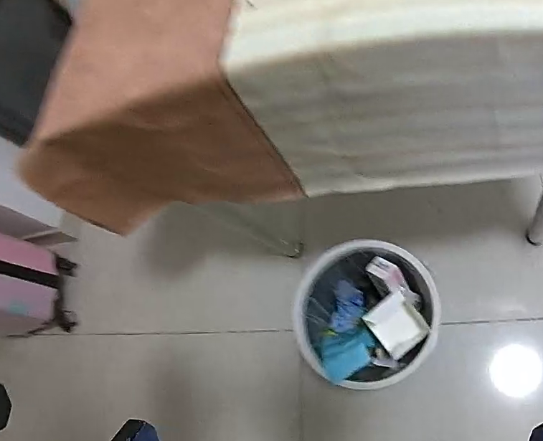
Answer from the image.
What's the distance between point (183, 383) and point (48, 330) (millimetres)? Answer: 590 mm
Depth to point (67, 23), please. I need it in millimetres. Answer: 1137 mm
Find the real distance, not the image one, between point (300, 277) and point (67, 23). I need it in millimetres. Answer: 1021 mm
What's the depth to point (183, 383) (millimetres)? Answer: 1056 mm
